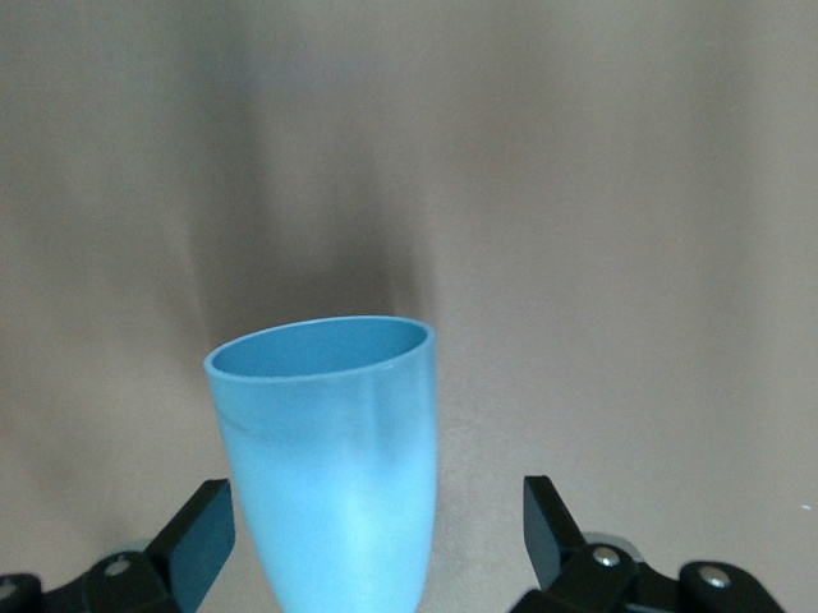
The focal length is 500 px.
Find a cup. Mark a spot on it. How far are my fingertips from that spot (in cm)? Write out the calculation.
Where the fingertips would meet: pixel (379, 488), depth ≈ 16.4 cm
Cup: pixel (325, 402), depth ≈ 13.8 cm
Ahead = object depth - fingertip depth = 13.8 - 16.4 = -2.6 cm
Right of the fingertips ≈ -1.3 cm
Down from the fingertips ≈ -3.4 cm
Straight-line distance = sqrt(ahead^2 + right^2 + down^2) = sqrt((-2.6)^2 + (-1.3)^2 + (-3.4)^2) = 4.5 cm
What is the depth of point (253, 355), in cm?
18.7
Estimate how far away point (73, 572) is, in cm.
20.2
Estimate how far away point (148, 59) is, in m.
0.189
